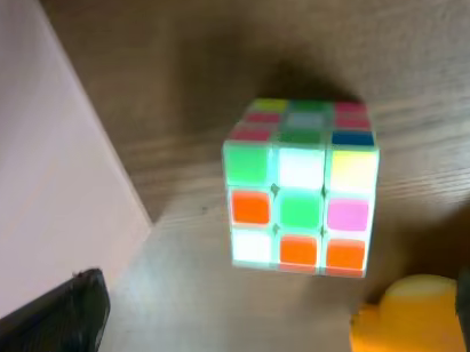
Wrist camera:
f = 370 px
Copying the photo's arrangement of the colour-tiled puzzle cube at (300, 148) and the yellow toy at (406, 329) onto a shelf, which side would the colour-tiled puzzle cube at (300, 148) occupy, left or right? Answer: Left
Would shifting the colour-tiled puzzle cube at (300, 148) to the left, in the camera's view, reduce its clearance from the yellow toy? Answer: No
